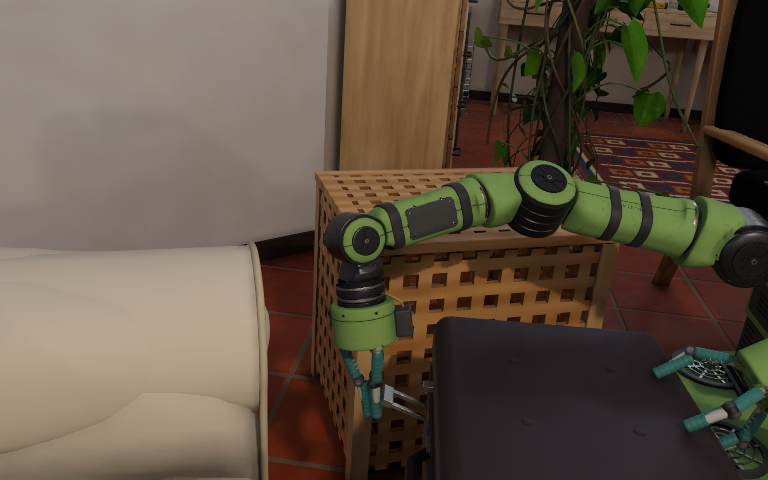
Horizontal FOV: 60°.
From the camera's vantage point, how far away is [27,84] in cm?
158.3

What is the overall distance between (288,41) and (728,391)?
4.762 ft

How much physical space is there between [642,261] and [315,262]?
54.86 inches

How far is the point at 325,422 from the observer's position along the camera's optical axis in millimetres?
1429

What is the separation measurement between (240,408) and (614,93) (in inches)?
189.39

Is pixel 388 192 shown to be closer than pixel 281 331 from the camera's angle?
Yes

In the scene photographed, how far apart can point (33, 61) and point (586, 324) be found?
137.7cm

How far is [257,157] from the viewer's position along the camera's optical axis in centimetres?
202.6

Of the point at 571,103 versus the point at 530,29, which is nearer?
the point at 571,103

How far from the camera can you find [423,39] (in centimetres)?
215.8

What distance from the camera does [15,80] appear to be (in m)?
1.565

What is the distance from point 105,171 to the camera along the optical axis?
1.764 metres

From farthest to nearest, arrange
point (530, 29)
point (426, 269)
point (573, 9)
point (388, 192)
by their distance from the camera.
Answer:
point (530, 29) → point (573, 9) → point (388, 192) → point (426, 269)

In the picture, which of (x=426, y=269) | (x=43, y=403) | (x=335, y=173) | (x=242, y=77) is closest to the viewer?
(x=43, y=403)

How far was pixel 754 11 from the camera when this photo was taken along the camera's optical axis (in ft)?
5.924

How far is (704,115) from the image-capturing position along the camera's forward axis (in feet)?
6.304

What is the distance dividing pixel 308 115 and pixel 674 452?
161.4 cm

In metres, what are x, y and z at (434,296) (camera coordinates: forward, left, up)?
(1.140, -0.086, -0.096)

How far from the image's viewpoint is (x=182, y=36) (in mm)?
1765

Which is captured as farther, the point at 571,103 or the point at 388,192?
the point at 571,103

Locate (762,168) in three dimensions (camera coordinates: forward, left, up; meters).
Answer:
(1.916, -1.086, 0.205)

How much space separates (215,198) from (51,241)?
45.9 cm

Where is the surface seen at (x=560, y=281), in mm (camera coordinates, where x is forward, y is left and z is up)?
(1202, -318, -75)
